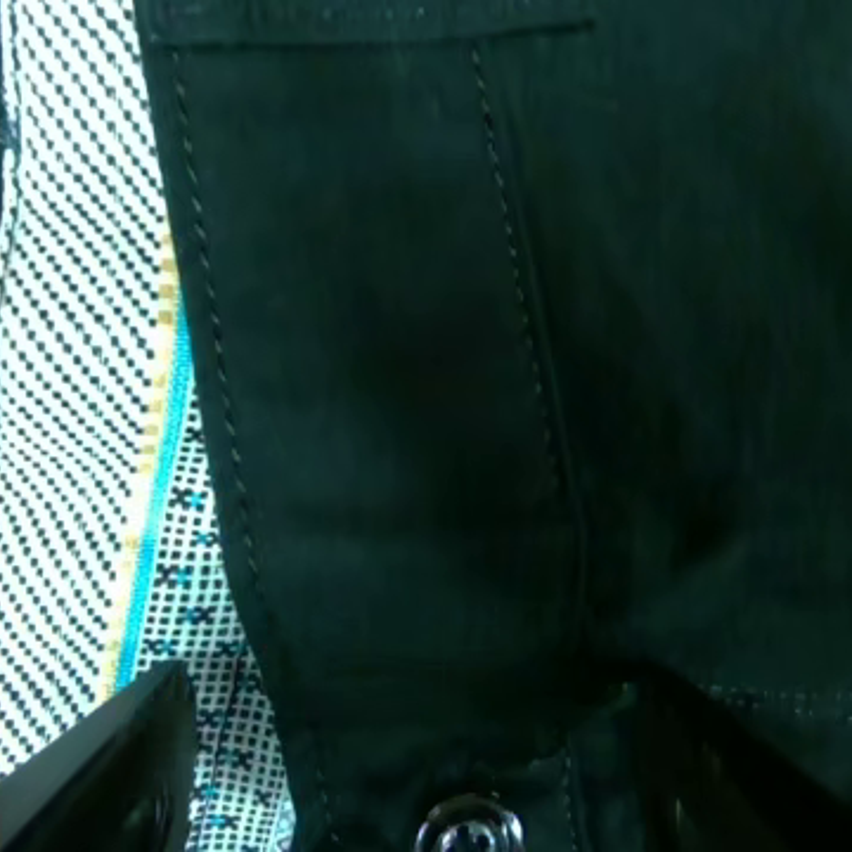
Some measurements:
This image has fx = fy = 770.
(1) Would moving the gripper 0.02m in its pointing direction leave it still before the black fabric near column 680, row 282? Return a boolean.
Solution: true
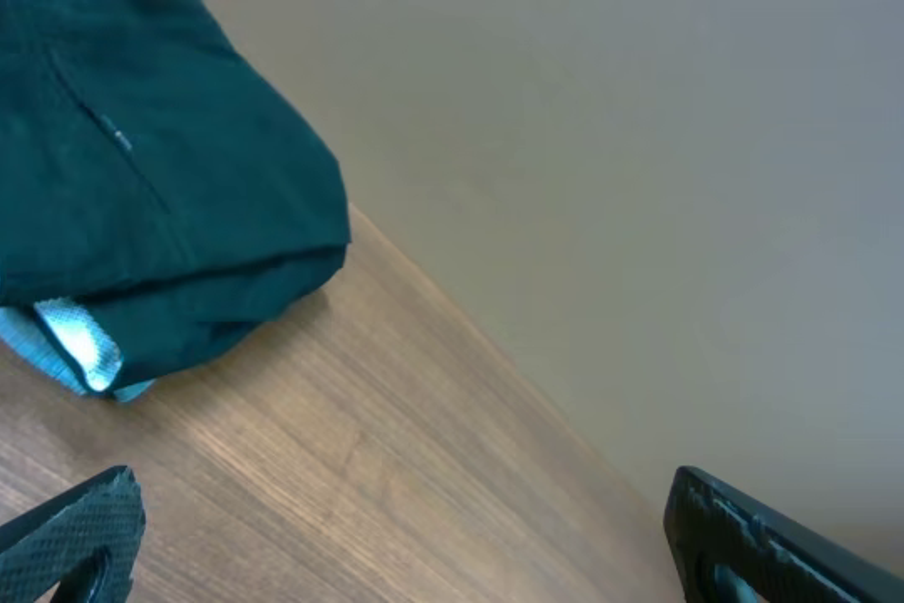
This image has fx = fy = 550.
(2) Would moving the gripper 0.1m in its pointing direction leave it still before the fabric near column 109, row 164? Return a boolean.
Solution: true
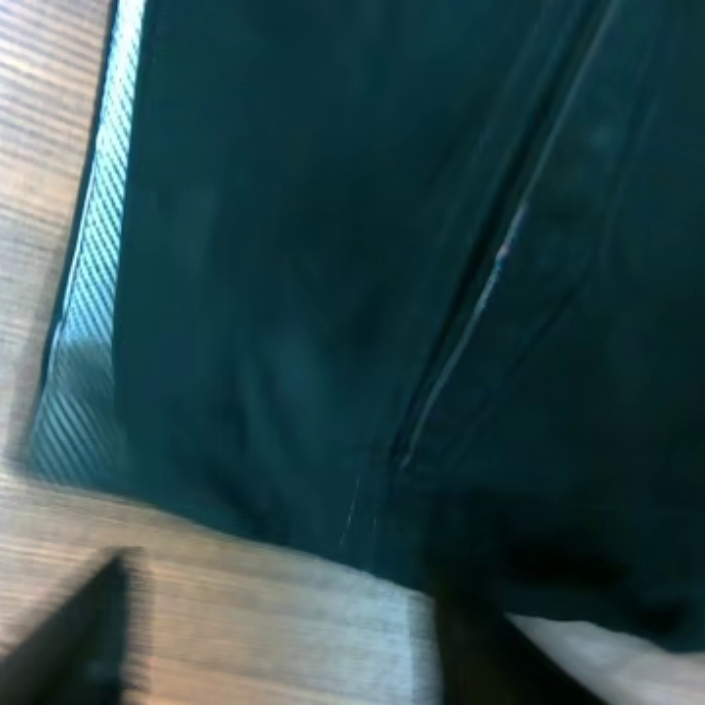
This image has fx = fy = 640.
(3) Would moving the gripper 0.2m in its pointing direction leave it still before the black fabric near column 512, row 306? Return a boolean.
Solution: false
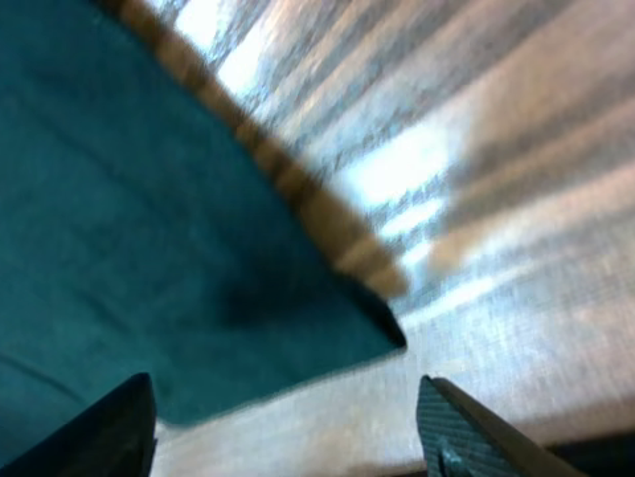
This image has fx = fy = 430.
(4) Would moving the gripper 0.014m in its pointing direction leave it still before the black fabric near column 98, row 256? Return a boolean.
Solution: true
